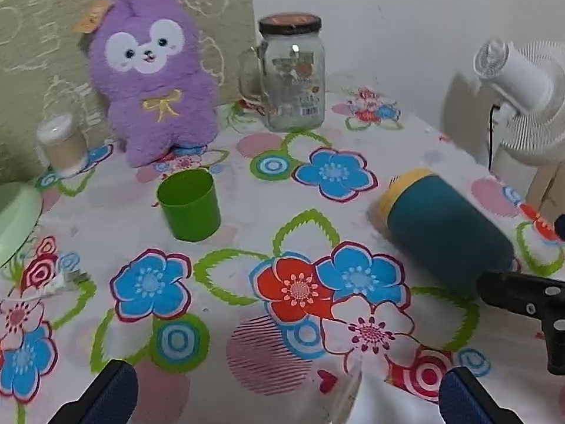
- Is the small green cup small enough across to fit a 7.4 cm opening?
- yes
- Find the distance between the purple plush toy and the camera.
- 34.8 cm
